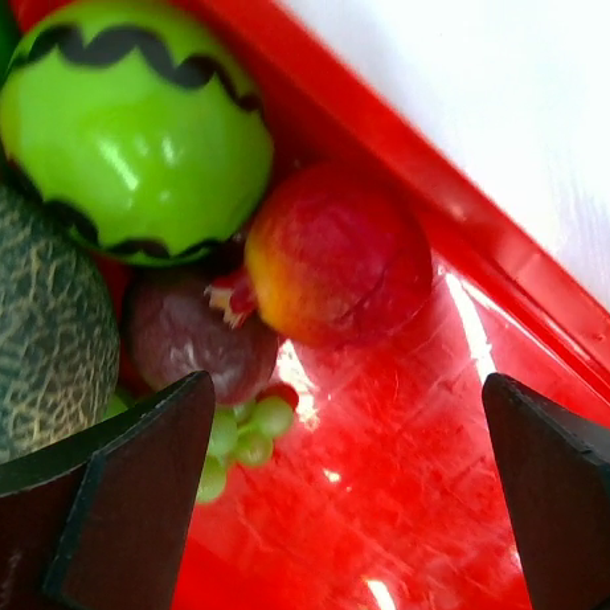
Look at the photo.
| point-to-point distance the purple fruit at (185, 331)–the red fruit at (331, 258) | 6.1 centimetres |
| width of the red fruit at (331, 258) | 6.5 centimetres |
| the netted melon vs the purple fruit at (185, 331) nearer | the netted melon |
